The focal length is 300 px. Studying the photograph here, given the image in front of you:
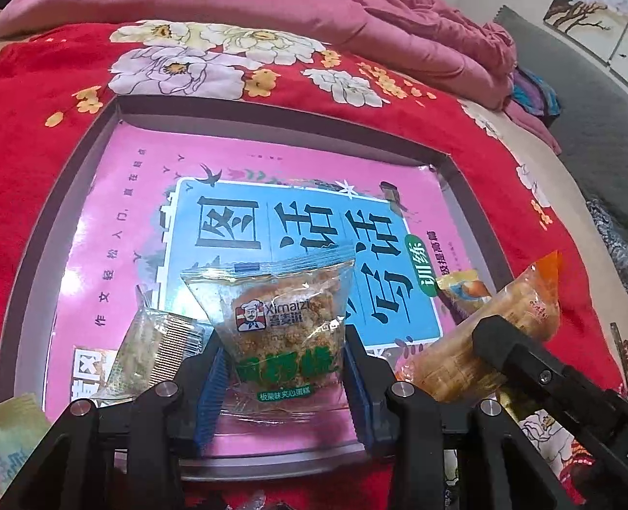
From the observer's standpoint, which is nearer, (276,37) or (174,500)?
(174,500)

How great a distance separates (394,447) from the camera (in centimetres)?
6.4

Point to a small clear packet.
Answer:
(153, 345)

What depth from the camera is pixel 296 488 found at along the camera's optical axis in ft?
0.345

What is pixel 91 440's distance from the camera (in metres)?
0.048

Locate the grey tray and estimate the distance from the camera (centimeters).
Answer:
(51,233), 11.0 centimeters

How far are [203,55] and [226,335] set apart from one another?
299mm

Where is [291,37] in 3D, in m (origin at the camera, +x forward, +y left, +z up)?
(0.360, 0.025, 0.323)

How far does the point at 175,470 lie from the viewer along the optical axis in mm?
49

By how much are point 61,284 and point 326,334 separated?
13.5 centimetres

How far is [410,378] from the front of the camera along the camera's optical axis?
13.2cm

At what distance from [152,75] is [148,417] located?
0.293m

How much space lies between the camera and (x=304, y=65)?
0.326 m

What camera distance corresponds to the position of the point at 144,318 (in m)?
0.105

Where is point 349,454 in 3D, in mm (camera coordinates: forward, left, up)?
(106, -17, -84)

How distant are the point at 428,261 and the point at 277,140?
0.491ft

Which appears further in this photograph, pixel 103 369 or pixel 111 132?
pixel 111 132

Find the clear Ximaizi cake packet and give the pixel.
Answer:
(280, 326)

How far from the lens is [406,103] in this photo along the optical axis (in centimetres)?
35.9

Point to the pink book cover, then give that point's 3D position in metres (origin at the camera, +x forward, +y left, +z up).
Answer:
(124,195), at (0.155, 0.115, 0.037)
